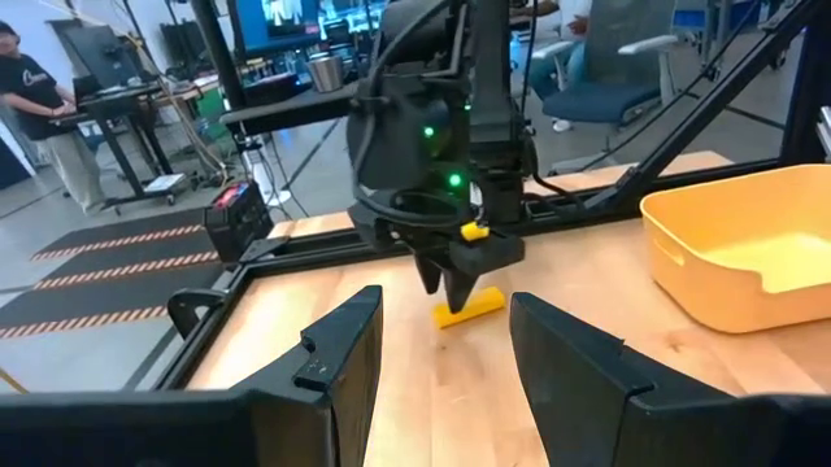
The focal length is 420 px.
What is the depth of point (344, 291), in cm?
51.9
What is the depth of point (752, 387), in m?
0.31
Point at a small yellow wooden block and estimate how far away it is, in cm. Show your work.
Location: (486, 302)
Edge pixels: (434, 318), (502, 295)
Size in the image = sqrt((502 - 434)**2 + (318 - 295)**2) = 72 px
Real size ~ 7.5 cm
Depth = focal length * real size / size in the image = 420 * 7.5 / 72 = 43.8 cm
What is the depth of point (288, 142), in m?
4.33
